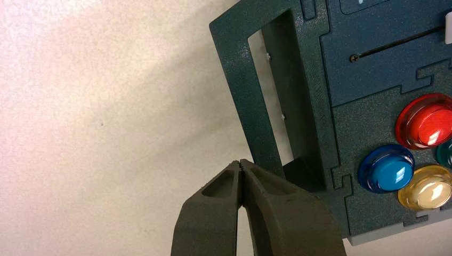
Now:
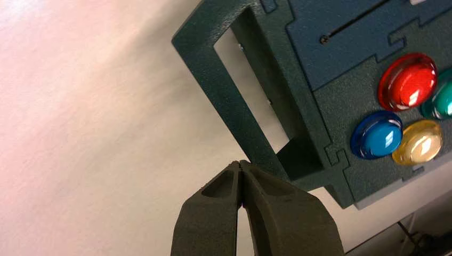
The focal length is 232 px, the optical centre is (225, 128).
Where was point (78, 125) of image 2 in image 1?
[166, 86]
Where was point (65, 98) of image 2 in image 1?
[163, 57]
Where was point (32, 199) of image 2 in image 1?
[102, 155]
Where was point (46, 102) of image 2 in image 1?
[145, 58]
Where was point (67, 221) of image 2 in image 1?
[127, 185]
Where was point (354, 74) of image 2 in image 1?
moved
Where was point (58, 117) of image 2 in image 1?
[151, 75]
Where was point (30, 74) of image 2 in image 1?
[140, 28]
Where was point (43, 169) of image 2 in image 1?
[122, 126]
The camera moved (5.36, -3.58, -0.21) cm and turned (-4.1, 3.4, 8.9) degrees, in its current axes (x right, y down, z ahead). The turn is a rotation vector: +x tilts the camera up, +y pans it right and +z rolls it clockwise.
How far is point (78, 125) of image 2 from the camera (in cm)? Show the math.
In image 1: (166, 86)
Lens distortion: small
Corrected for the turn = (166, 86) rotated by (4.1, -3.4, -8.9) degrees = (143, 79)
Disparity in x = 143 - 78 = 65 px
Pixels from centre = 143 - 225 = -82 px
Depth = (focal length * move right - pixels from centre * move ahead) / disparity = (232 * 5.36 - (-82) * (-0.21)) / 65 = (1243.52 - 17.22) / 65 = 1226.3 / 65 = 18.9 cm
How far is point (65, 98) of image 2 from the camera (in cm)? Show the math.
In image 1: (163, 57)
Lens distortion: small
Corrected for the turn = (163, 57) rotated by (4.1, -3.4, -8.9) degrees = (134, 49)
Disparity in x = 134 - 65 = 69 px
Pixels from centre = 134 - 225 = -91 px
Depth = (focal length * move right - pixels from centre * move ahead) / disparity = (232 * 5.36 - (-91) * (-0.21)) / 69 = (1243.52 - 19.11) / 69 = 1224.41 / 69 = 17.7 cm
